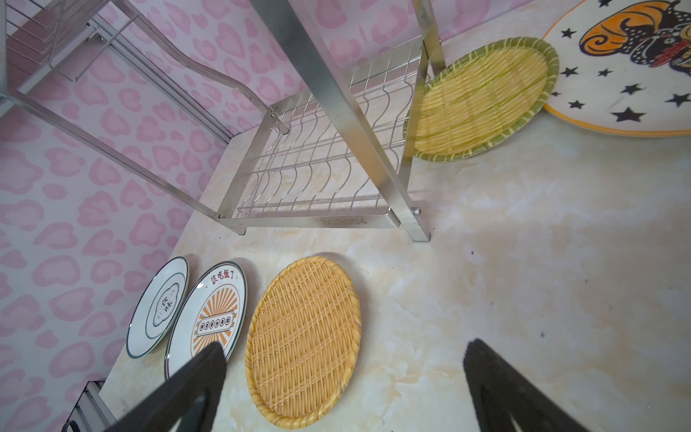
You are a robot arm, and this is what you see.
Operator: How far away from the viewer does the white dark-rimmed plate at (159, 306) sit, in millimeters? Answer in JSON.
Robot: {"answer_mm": 551}
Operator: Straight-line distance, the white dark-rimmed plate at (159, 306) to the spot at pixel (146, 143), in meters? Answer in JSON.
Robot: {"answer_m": 0.446}
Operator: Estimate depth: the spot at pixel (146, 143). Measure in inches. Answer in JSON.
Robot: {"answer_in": 27.7}
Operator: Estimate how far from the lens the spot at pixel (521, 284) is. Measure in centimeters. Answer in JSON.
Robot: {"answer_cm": 21.8}
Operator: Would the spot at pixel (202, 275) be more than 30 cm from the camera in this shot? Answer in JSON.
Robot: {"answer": true}
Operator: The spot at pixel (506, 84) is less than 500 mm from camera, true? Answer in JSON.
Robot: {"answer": true}
